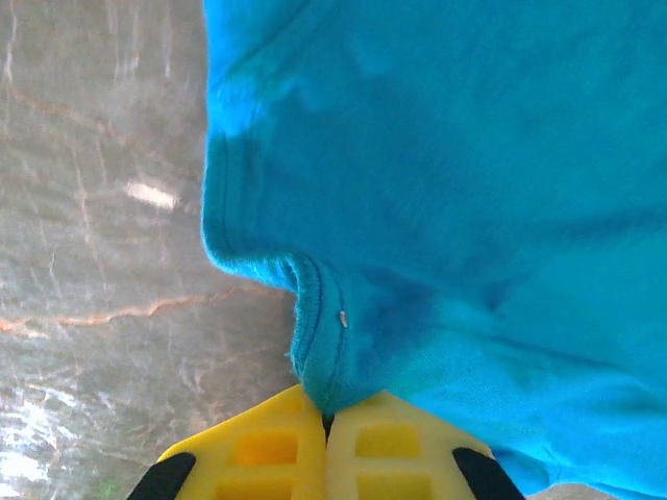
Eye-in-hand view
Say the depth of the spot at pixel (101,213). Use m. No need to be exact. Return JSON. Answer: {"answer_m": 0.13}
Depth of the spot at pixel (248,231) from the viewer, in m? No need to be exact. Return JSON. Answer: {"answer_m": 0.13}
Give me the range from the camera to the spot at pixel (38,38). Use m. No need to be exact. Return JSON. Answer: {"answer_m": 0.10}
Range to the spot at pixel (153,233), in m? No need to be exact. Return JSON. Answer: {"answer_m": 0.13}
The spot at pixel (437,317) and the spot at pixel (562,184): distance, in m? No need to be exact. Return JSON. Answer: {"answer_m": 0.06}
